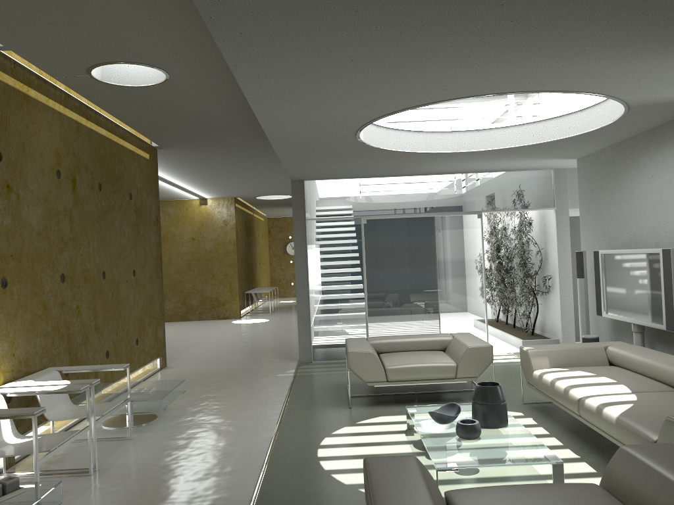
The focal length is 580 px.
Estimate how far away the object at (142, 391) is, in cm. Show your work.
Edges: (130, 392), (155, 390)
True span: about 24.0 cm
Span in pixels = sqrt((155 - 130)^2 + (392 - 390)^2) = 25 px
Distance from the camera = focal length * true span / span in pixels = 580 * 24.0 / 25 = 556.8 cm
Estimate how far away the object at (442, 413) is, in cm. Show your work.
Edges: (432, 419), (460, 406)
True span: about 23.6 cm
Span in pixels = sqrt((460 - 432)^2 + (419 - 406)^2) = 31 px
Distance from the camera = focal length * true span / span in pixels = 580 * 23.6 / 31 = 441.5 cm
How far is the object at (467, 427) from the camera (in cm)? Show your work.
Edges: (455, 428), (481, 428)
True span: about 18.5 cm
Span in pixels = 481 - 455 = 26 px
Distance from the camera = focal length * true span / span in pixels = 580 * 18.5 / 26 = 412.7 cm
